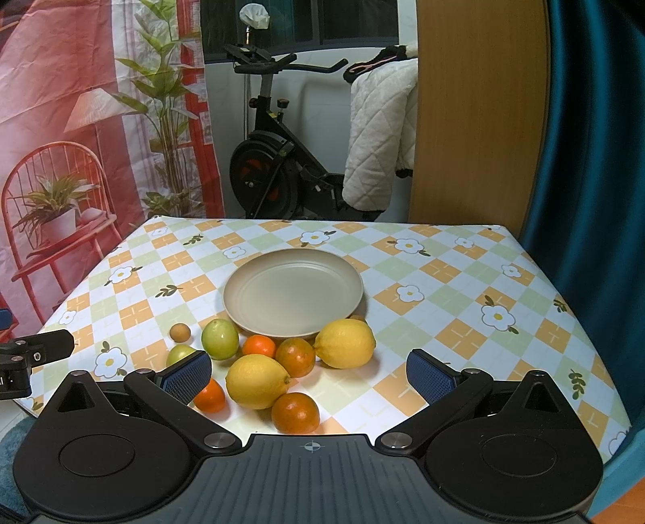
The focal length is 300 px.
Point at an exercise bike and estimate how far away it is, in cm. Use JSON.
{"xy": [278, 179], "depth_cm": 137.3}
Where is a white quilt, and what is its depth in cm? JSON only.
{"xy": [383, 95], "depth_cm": 74.2}
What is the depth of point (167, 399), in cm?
6.8
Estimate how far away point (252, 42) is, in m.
1.350
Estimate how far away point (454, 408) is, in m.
0.065
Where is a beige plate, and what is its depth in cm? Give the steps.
Pixel: (285, 293)
Endpoints: (222, 295), (362, 290)
Size in the image = √((362 - 222)² + (295 - 290)²) = 140 px
True size ≈ 19.7 cm
Distance from the camera = focal length × true size / size in the image = 300 × 19.7 / 140 = 42.2 cm
